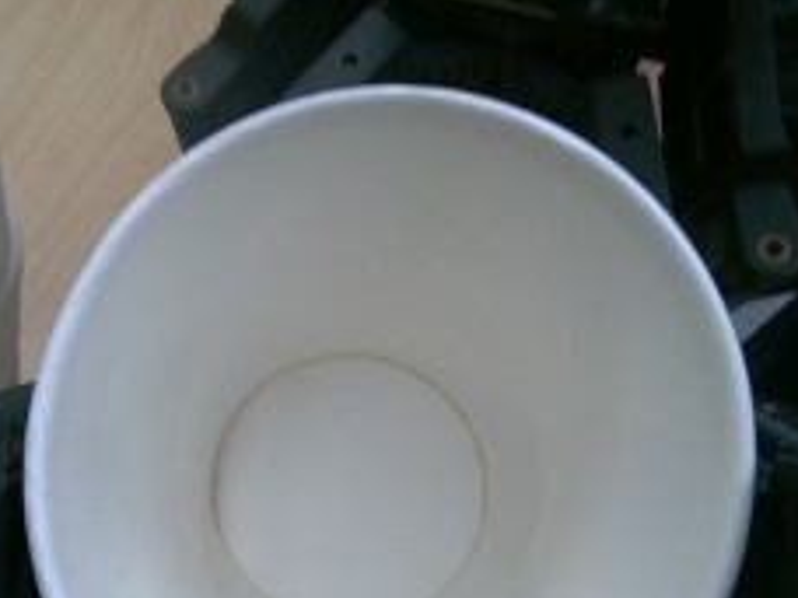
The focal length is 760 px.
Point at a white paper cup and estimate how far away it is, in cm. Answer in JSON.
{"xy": [390, 442], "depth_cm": 12.7}
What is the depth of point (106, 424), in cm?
9.0
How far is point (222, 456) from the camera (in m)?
0.13
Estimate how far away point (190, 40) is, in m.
0.42
